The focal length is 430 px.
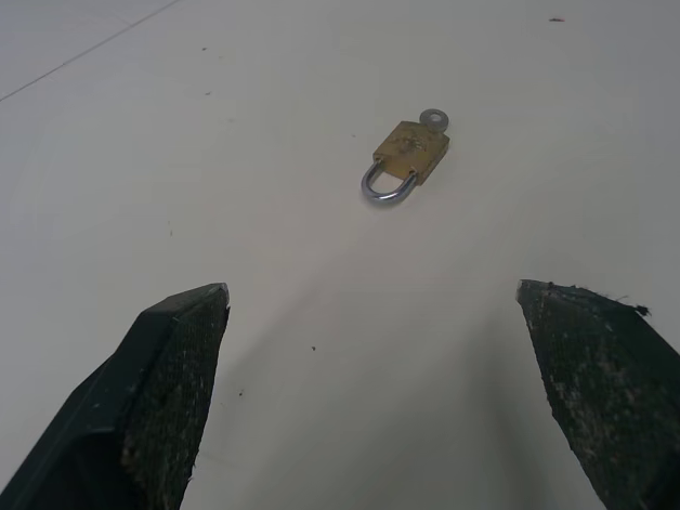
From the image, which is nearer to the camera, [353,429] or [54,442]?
[54,442]

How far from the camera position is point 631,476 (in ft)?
0.21

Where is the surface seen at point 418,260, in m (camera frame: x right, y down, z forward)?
(0.029, 0.002, 0.156)

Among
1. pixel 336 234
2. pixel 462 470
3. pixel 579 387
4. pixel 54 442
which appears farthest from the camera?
pixel 336 234

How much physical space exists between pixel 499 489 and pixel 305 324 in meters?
0.08

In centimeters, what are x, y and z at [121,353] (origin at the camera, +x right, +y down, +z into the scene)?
(-3.4, 1.6, 6.6)

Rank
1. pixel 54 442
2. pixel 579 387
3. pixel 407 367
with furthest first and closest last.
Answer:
pixel 407 367 → pixel 579 387 → pixel 54 442

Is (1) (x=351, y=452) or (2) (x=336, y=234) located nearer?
(1) (x=351, y=452)

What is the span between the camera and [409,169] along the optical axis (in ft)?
0.57

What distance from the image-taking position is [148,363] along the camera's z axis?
6.4 cm

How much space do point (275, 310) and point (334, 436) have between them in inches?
1.99

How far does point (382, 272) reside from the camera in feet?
0.51

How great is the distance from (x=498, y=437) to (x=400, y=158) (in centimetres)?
10.9

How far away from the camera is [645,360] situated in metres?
0.06

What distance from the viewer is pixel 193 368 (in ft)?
0.26

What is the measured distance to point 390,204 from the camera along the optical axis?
174 millimetres

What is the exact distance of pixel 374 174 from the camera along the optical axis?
179mm

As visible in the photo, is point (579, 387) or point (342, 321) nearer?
point (579, 387)

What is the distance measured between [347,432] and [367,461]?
0.034 ft

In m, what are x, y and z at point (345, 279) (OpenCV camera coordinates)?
(0.002, 0.009, 0.158)

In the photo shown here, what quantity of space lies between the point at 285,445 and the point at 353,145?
0.425ft

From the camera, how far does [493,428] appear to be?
0.373ft

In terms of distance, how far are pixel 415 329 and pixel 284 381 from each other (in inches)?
1.81
